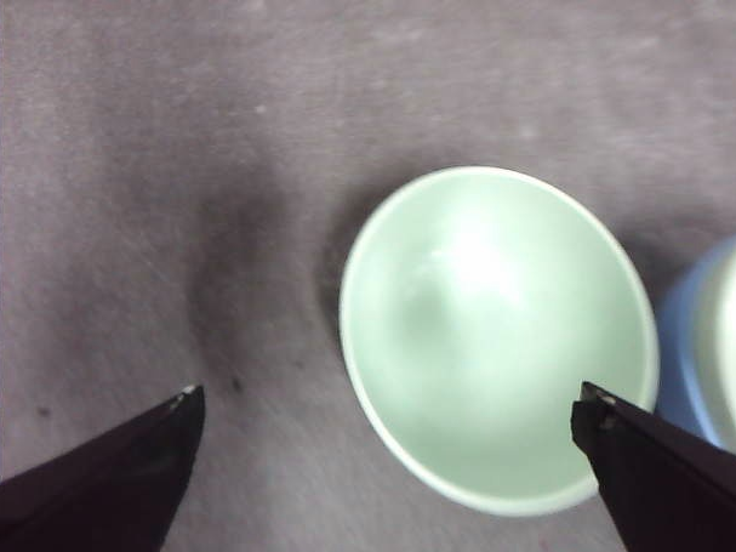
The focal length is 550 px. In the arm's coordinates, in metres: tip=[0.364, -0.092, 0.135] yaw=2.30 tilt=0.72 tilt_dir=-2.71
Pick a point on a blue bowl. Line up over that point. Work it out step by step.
Blue bowl: at (680, 365)
Going straight down, the gripper lands at: (325, 437)
Error right in the picture ~ 0.152 m
Error up in the picture ~ 0.029 m
Picture right, in the arm's axes = (cos(yaw), sin(yaw)) = (cos(2.30), sin(2.30)) = (-0.666, 0.746)
Picture up, in the arm's axes = (-sin(yaw), cos(yaw)) = (-0.746, -0.666)
Move = error right * picture right + error up * picture up = 0.152 * (-0.666, 0.746) + 0.029 * (-0.746, -0.666) = (-0.123, 0.094) m
Goal = tip + move = (0.364, -0.092) + (-0.123, 0.094) = (0.241, 0.002) m
Distance to move = sqrt((-0.123)**2 + 0.094**2) = 0.155 m
Lined up before moving (within 0.02 m)? 0.155 >= 0.02, so no
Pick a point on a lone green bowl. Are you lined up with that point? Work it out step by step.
Lone green bowl: at (498, 341)
Going straight down, the gripper lands at: (325, 437)
Error right in the picture ~ 0.087 m
Error up in the picture ~ 0.047 m
Picture right, in the arm's axes = (cos(yaw), sin(yaw)) = (cos(2.30), sin(2.30)) = (-0.666, 0.746)
Picture up, in the arm's axes = (-sin(yaw), cos(yaw)) = (-0.746, -0.666)
Move = error right * picture right + error up * picture up = 0.087 * (-0.666, 0.746) + 0.047 * (-0.746, -0.666) = (-0.093, 0.034) m
Goal = tip + move = (0.364, -0.092) + (-0.093, 0.034) = (0.271, -0.058) m
Distance to move = sqrt((-0.093)**2 + 0.034**2) = 0.099 m
Lined up (within 0.02 m)? 0.099 >= 0.02, so no
